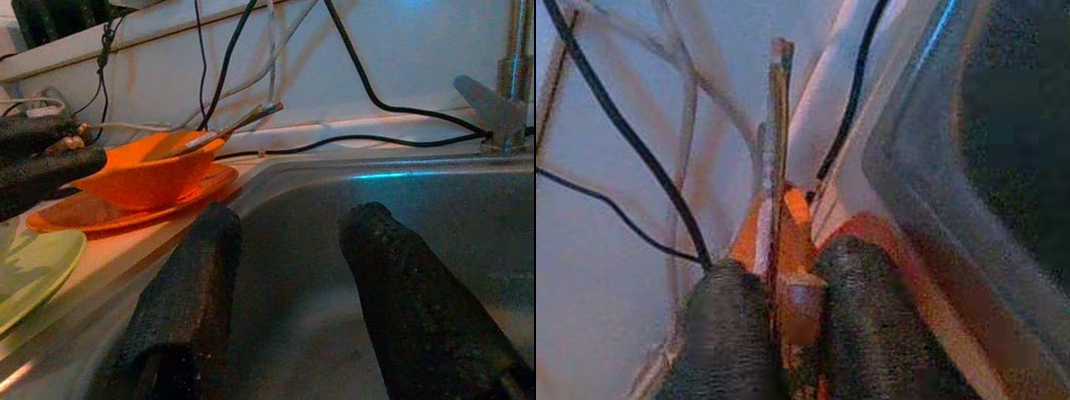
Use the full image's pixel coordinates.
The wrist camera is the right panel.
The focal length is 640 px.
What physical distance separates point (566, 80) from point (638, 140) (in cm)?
7.2

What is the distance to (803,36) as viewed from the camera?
43.0cm

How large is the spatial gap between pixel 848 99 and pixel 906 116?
0.079 meters

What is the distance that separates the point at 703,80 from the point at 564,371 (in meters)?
0.280

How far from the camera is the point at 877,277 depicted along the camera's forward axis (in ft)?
0.278

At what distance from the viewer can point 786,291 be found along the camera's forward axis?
0.086 metres

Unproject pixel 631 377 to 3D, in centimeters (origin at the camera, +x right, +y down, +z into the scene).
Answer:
(-14.6, 15.2, 52.2)

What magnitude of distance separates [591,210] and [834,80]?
19.7 centimetres

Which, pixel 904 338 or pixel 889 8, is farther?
pixel 889 8

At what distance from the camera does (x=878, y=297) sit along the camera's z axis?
0.080 metres

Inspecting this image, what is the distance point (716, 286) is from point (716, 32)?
0.356 metres

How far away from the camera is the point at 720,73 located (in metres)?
0.426

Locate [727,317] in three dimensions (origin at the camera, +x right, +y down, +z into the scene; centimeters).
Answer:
(-0.9, 1.4, 7.5)

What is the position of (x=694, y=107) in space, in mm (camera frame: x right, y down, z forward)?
(-74, -62, 430)

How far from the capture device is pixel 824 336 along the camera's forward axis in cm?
8.6

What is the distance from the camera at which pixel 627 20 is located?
0.402 meters

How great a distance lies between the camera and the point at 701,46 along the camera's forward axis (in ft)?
1.368

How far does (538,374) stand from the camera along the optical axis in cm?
51.7

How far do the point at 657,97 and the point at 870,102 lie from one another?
145 mm
